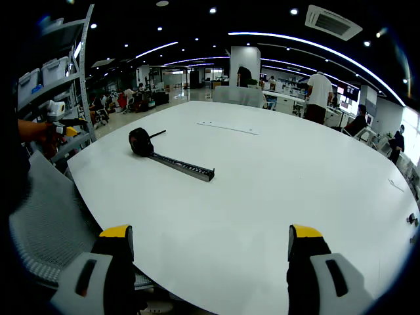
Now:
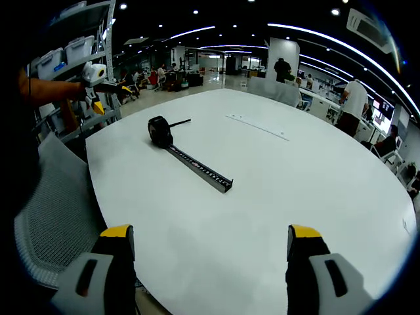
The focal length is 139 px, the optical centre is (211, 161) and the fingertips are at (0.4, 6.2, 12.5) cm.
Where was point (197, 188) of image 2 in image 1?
[183, 181]
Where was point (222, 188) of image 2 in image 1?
[205, 177]
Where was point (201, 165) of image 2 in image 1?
[183, 163]
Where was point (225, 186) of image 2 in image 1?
[208, 175]
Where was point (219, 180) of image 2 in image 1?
[202, 172]
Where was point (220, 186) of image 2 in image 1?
[204, 177]
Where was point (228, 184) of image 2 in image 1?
[211, 173]
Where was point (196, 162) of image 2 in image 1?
[178, 162]
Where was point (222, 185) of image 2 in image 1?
[205, 175]
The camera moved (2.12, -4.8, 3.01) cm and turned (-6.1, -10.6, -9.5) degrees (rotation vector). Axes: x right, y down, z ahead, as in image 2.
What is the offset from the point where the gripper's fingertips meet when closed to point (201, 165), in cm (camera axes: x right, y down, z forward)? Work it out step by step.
Match in image 1: (183, 163)
Lens distortion: small
Without the rotation = (183, 163) rotated by (6.1, 10.6, 9.5) degrees = (210, 146)
Shift in y = 146 − 165 = -19 px
Pixels from centre = 146 − 161 = -15 px
Depth = (focal length × move down − pixels from centre × move ahead) / shift = (139 × (-4.8) − (-15) × 3.01) / (-19) = (-667.2 − (-45.15)) / (-19) = -622.05 / (-19) = 32.7 cm
Right of the camera ≈ -2.5 cm
Down from the camera ≈ 0.8 cm
From the fingertips = (right, down, depth) − fingertips = (-2.5, 0.8, 32.7) − (0.4, 6.2, 12.5) = (-2.9, -5.4, 20.2) cm
Between the fingers? no
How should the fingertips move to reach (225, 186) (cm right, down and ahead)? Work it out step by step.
Match in image 1: (208, 175)
Lens distortion: small
Without the rotation = (208, 175) rotated by (6.1, 10.6, 9.5) degrees = (233, 162)
Shift in y = 162 − 186 = -24 px
Pixels from centre = 162 − 161 = 1 px
Depth = (focal length × move down − pixels from centre × move ahead) / shift = (139 × (-4.8) − 1 × 3.01) / (-24) = (-667.2 − 3.01) / (-24) = -670.21 / (-24) = 27.9 cm
Right of the camera = (x − centre x) × depth / focal length = (225 − 211) × 27.9 / 139 = 2.8 cm
Down from the camera = (y − centre y) × depth / focal length = (186 − 161) × 27.9 / 139 = 5.0 cm
From the fingertips = (right, down, depth) − fingertips = (2.8, 5.0, 27.9) − (0.4, 6.2, 12.5) = (2.4, -1.2, 15.4) cm
Between the fingers? no
